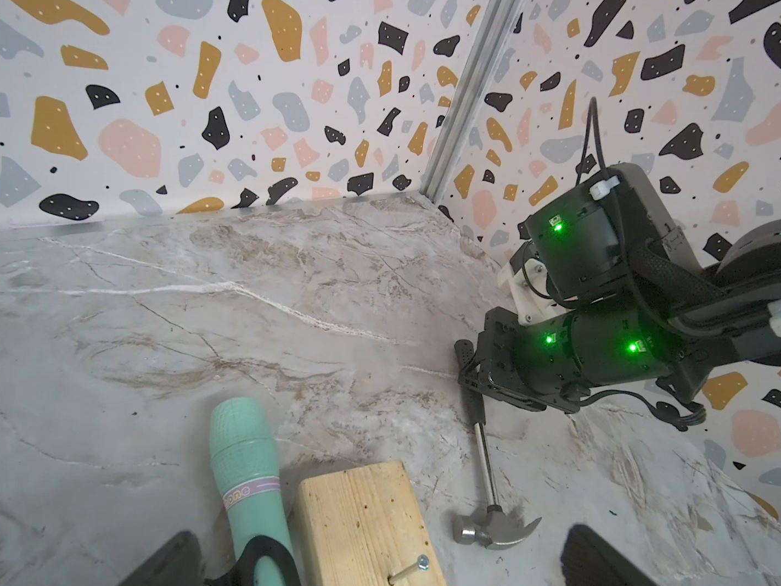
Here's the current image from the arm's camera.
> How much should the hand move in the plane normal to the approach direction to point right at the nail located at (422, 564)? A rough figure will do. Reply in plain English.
Jog 0.02 m right and 0.13 m down.
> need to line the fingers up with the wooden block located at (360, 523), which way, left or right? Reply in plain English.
It's left for the wooden block located at (360, 523).
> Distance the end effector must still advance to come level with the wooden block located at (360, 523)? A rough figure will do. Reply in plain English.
Approximately 0.10 m.
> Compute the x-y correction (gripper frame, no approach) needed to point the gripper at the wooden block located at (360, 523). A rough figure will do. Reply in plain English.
You'd move 0.01 m left and 0.13 m down.
